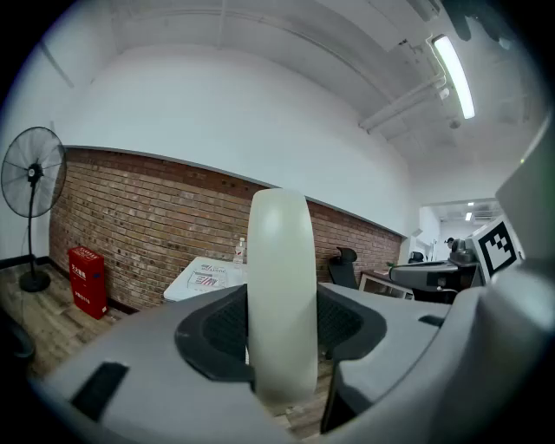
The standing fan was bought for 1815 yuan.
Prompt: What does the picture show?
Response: A gripper holds a long, cream-coloured object with rounded ends in a room with a brick-patterned wall.

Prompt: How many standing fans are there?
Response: There is one standing fan.

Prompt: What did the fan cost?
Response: 1815 yuan.

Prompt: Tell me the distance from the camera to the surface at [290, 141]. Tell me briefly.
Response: The depth of the surface at [290, 141] is 107.1 cm.

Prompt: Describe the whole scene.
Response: A wide-angle view shows a gripper with black fingers holding a smooth, pale, elongated object. Behind it is a room with a wall that is brick below and white above, with a standing fan and a red box on the left. A white surface and a dark chair are near the wall, and a lit tube light hangs from the ceiling.

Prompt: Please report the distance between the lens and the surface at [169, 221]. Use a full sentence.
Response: From where the picture was taken, the surface at [169, 221] is about 85.8 cm away.

